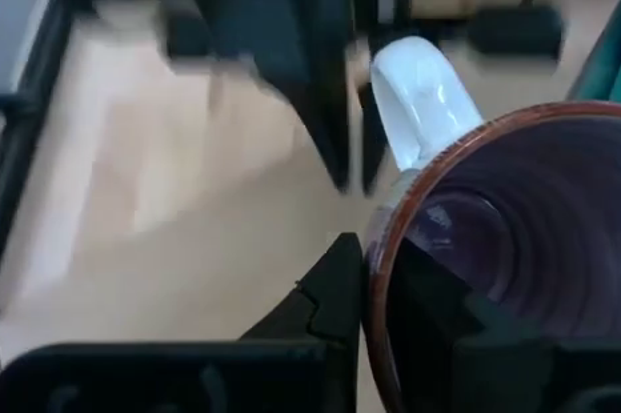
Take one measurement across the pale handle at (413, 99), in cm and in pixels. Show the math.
Physical size ~ 2.3 cm
Edges: (381, 119), (456, 74)
Size in the image = sqrt((456 - 381)**2 + (119 - 74)**2) = 87 px
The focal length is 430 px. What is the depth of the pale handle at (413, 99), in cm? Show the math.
Depth = focal length * physical size / size in the image = 430 * 2.3 / 87 = 11.4 cm
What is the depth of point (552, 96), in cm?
29.2
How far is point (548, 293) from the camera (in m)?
0.127
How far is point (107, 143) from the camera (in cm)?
34.0
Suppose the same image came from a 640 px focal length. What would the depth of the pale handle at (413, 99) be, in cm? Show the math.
Depth = focal length * physical size / size in the image = 640 * 2.3 / 87 = 16.9 cm
